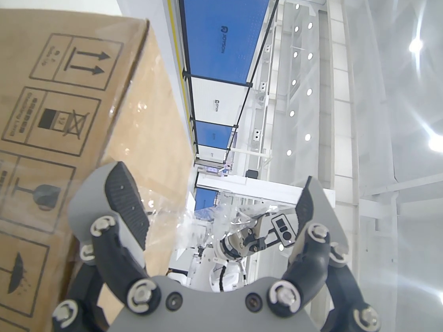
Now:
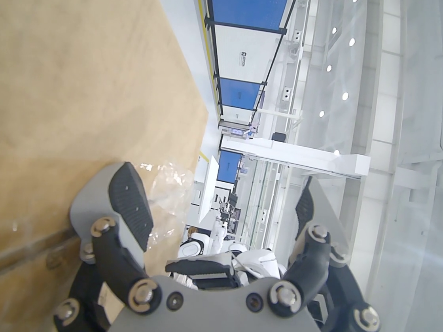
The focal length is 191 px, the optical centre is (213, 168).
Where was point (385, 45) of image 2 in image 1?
[336, 94]
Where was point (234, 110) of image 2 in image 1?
[209, 149]
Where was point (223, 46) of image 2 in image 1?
[199, 94]
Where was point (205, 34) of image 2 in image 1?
[182, 84]
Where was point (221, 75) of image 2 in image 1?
[197, 118]
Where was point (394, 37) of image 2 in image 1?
[345, 87]
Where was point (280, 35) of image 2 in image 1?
[247, 87]
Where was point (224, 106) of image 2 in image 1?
[200, 146]
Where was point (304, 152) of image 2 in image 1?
[275, 187]
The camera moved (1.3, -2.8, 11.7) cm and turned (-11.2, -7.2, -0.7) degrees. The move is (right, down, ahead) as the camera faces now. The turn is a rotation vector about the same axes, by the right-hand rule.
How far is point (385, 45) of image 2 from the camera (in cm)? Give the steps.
Same point in image 1: (336, 94)
Lens distortion: too large to triangulate
Depth by eye ≈ 530.5 cm
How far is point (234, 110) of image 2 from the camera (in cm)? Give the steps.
Same point in image 1: (209, 149)
Lens distortion: small
Corrected for the turn = (209, 149) rotated by (11.2, 7.2, 0.7) degrees = (234, 110)
Shift in x = 234 − 234 = 0 px, too small to triangulate
Depth by eye ≈ 561.8 cm
